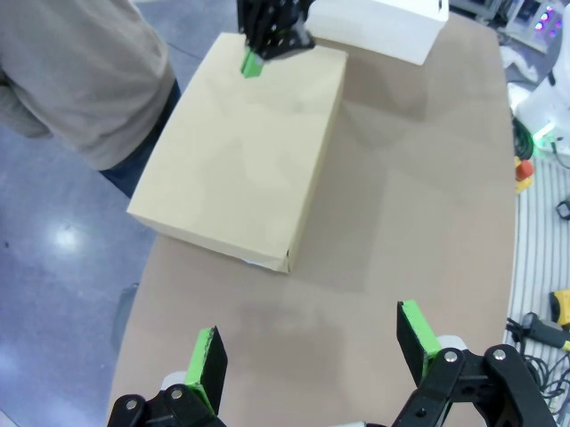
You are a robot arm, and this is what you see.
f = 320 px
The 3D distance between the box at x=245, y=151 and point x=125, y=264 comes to 1.24 meters.
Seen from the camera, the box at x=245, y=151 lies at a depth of 0.40 meters.
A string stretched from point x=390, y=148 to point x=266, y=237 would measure 0.30 meters.
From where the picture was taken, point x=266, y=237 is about 0.37 meters away.
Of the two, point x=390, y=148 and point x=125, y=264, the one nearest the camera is point x=390, y=148.
